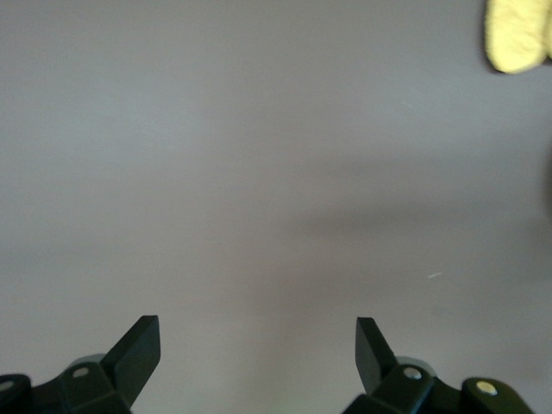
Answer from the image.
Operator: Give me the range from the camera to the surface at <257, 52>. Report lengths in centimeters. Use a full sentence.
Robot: From where the picture was taken, the surface at <257, 52> is about 50.2 centimetres away.
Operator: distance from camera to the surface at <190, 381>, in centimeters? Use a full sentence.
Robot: The distance between the lens and the surface at <190, 381> is 60.7 centimetres.
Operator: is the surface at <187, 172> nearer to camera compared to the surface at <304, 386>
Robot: Yes
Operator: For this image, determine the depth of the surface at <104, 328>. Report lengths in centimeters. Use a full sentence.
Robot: The surface at <104, 328> sits 57.2 centimetres from the camera.
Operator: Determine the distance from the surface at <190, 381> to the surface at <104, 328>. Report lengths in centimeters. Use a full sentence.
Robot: The vector from the surface at <190, 381> to the surface at <104, 328> has a length of 18.0 centimetres.
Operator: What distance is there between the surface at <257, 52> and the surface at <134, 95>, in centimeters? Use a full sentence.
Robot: The Euclidean distance from the surface at <257, 52> to the surface at <134, 95> measures 19.7 centimetres.
